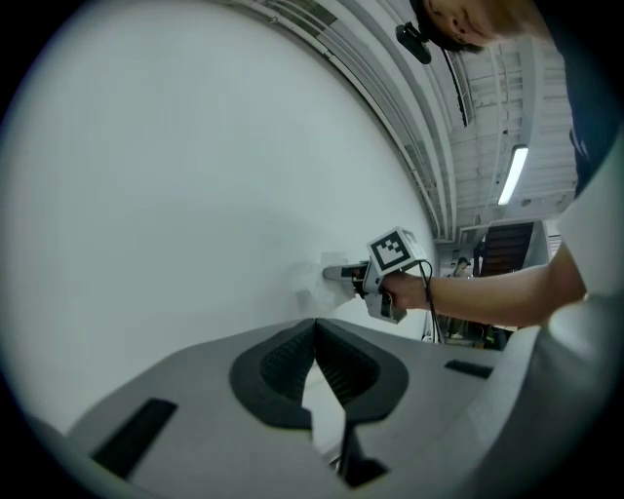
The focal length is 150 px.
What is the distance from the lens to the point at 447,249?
2810 mm

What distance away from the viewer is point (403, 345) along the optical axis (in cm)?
6.4

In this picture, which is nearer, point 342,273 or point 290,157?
point 342,273

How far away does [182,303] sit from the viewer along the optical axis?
0.19m

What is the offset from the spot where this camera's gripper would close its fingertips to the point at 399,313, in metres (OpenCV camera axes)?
(0.154, 0.068, 0.129)

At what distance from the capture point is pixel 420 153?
3.631ft

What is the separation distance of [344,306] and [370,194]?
20.34 inches

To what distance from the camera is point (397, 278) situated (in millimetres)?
238

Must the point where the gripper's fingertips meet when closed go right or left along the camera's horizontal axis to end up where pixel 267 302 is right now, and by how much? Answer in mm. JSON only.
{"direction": "left", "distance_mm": 103}

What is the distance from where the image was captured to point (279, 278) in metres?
0.32

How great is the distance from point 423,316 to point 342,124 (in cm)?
214.9

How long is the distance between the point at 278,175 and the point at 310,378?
0.56 meters

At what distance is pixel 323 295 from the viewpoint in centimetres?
32.2

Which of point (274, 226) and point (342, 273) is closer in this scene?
point (342, 273)

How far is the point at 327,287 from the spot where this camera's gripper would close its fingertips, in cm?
21.8

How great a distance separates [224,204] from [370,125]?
1136 mm

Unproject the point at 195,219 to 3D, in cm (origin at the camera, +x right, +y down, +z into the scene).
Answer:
(-20.3, -5.0, 21.5)

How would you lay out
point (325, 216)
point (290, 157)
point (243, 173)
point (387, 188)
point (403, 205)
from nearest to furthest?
point (243, 173)
point (290, 157)
point (325, 216)
point (387, 188)
point (403, 205)

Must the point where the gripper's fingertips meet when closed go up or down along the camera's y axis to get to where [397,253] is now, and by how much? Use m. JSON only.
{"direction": "up", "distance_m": 0.045}

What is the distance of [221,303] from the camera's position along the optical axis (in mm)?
234

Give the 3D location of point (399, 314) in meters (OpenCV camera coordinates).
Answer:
(0.161, 0.122, 0.237)

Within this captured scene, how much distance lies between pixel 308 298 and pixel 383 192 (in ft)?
2.42

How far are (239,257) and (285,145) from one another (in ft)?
1.04

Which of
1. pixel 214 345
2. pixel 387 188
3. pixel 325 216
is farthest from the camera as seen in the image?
pixel 387 188

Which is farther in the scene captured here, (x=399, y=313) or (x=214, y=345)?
(x=399, y=313)

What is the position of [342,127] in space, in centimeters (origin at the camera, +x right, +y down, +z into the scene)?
(13.9, -56.0, 55.6)

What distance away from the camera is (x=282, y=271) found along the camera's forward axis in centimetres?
32.2
